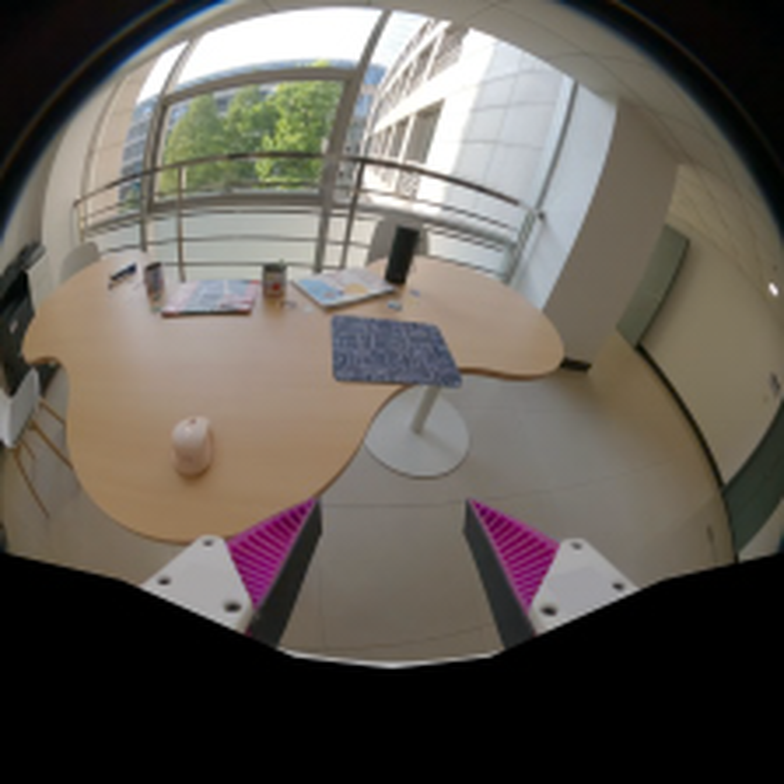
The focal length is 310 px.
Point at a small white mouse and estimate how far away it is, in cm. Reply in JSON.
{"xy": [190, 442], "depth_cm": 39.6}
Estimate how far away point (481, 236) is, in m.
2.173
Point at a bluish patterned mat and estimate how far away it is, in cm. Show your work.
Position in the image: (393, 351)
Edge pixels: (332, 348), (451, 354)
Size in the image = √((451 − 332)² + (354 − 348)²) = 119 px
True size ≈ 30.3 cm
Depth = focal length × true size ÷ size in the image = 310 × 30.3 ÷ 119 = 78.9 cm
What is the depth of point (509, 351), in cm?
87.9
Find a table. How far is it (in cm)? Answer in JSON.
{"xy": [211, 379], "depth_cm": 54.7}
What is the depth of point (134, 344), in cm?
55.3
